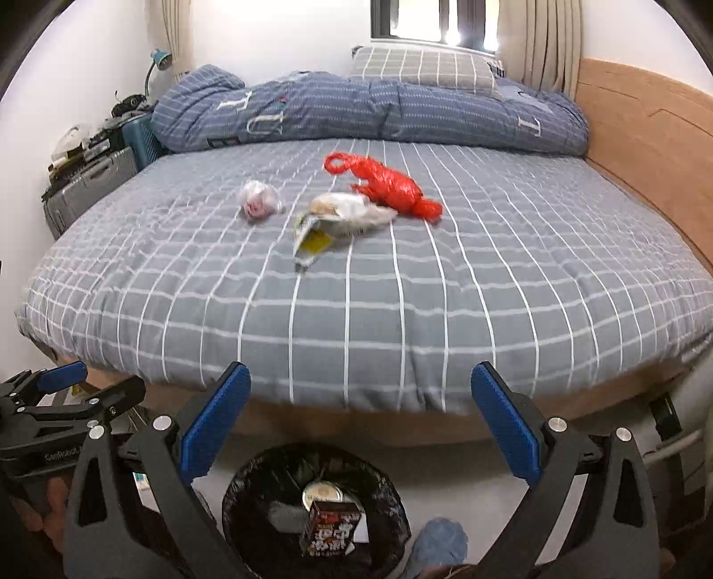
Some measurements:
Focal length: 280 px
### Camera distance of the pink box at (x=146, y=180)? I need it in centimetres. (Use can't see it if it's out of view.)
can't see it

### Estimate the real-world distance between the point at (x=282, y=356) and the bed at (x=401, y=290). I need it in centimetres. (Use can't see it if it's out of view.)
12.5 centimeters

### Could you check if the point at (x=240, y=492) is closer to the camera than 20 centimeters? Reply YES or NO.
NO

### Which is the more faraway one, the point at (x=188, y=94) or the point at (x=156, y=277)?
The point at (x=188, y=94)

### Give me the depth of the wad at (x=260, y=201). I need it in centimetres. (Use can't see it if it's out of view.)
36.4 centimeters

